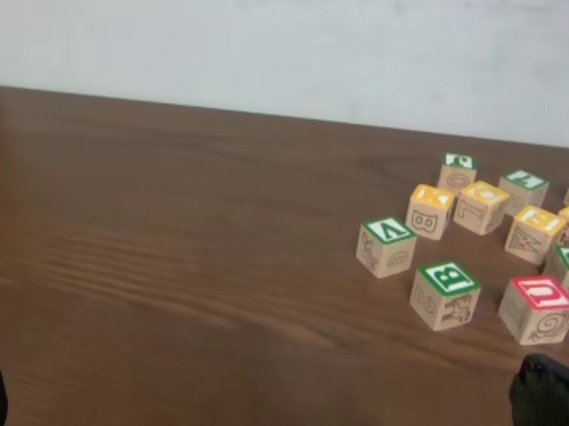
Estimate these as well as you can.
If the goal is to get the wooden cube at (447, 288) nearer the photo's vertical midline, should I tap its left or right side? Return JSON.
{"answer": "right"}

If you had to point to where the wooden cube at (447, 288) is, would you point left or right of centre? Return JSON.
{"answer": "right"}

